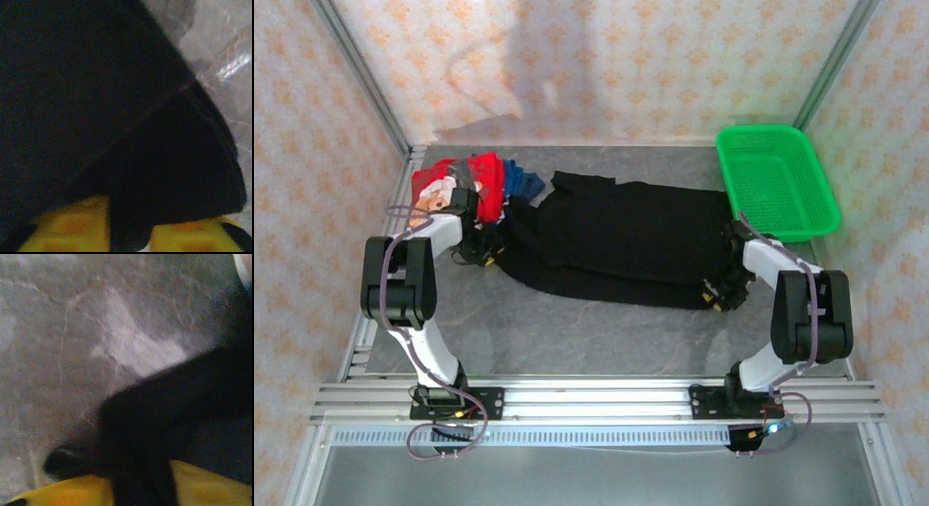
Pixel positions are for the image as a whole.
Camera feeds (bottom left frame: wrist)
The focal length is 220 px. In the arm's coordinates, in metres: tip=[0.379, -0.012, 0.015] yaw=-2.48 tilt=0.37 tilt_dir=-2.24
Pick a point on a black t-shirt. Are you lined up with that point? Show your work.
Black t-shirt: at (183, 406)
Spot straight below the gripper: (138, 472)
Offset right in the image ~ 0.019 m
Offset up in the image ~ 0.029 m
Image right, in the arm's axes = (cos(yaw), sin(yaw)) = (cos(-2.48), sin(-2.48)) = (-0.789, -0.614)
Image up, in the arm's axes = (-sin(yaw), cos(yaw)) = (0.614, -0.789)
Move = offset right * image right + offset up * image up = 0.019 * (-0.789, -0.614) + 0.029 * (0.614, -0.789) = (0.003, -0.035) m
Target = tip + move = (0.379, -0.012) + (0.003, -0.035) = (0.382, -0.047) m
Length of the move = sqrt(0.003**2 + (-0.035)**2) = 0.035 m
Lined up (within 0.02 m)? 0.035 >= 0.02, so no
